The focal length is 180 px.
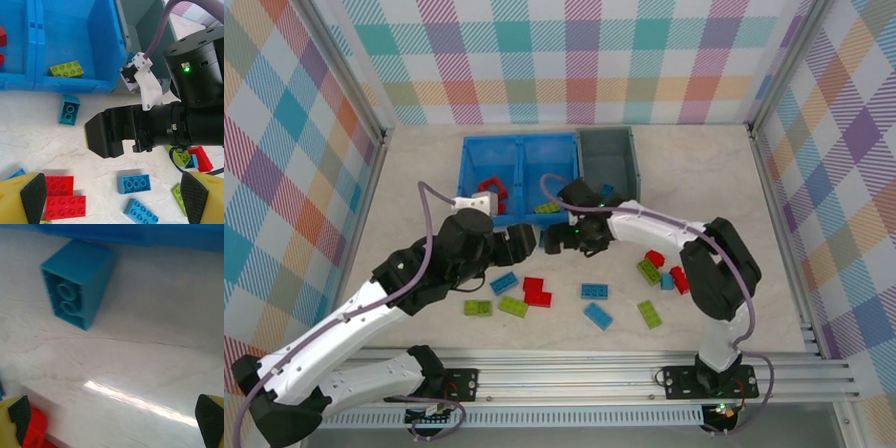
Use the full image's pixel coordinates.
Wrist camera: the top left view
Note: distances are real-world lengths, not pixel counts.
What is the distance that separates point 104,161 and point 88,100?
132mm

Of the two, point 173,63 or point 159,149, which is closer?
point 173,63

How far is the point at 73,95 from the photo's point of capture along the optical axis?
383mm

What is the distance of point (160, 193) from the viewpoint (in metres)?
0.39

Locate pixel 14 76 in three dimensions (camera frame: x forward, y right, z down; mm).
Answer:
(287, -154, -56)

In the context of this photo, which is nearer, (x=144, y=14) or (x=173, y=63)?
(x=173, y=63)

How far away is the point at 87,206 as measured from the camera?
320 millimetres

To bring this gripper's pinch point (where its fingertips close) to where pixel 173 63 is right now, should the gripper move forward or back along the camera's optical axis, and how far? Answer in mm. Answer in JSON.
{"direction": "forward", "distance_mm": 77}

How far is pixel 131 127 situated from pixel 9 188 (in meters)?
0.17

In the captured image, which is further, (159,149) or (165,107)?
(159,149)

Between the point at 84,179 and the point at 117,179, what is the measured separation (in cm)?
6.8

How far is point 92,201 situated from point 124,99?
0.758 ft

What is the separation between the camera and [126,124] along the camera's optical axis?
23.5 centimetres

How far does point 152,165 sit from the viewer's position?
1.350 feet

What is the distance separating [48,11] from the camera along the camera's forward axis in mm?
429

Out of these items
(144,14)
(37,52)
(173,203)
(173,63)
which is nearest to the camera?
(173,63)

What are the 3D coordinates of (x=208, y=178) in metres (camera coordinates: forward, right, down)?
(0.079, 0.042, 0.029)

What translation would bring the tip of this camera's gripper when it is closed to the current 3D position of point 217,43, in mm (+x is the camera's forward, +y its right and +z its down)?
(54, 84, -91)

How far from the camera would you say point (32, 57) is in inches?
10.72

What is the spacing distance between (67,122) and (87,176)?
0.11 meters

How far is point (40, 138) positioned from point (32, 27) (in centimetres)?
18.3

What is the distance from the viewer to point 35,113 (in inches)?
13.26

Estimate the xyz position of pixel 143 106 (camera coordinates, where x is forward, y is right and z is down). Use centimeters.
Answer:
(24.4, 4.2, -0.7)

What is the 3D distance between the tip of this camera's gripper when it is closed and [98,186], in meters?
0.27

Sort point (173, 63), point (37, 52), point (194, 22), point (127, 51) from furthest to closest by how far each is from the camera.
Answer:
point (194, 22) > point (127, 51) > point (37, 52) > point (173, 63)

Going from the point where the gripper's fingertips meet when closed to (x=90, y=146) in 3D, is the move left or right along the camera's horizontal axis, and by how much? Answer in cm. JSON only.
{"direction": "left", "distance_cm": 3.0}

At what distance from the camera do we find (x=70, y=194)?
0.974ft
